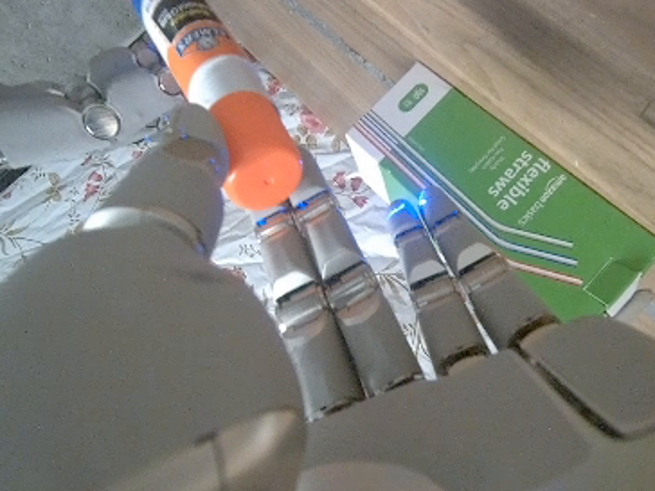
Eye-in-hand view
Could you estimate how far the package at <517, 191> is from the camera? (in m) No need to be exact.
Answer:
Looks like 0.23 m.
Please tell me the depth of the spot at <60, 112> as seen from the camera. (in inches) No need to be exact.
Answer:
Depth: 7 in.
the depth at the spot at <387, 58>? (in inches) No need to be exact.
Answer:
I'd say 13 in.
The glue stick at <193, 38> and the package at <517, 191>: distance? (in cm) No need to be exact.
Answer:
Straight line: 18 cm.
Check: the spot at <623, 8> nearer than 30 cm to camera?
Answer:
yes
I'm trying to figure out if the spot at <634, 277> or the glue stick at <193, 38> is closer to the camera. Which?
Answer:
The glue stick at <193, 38>.
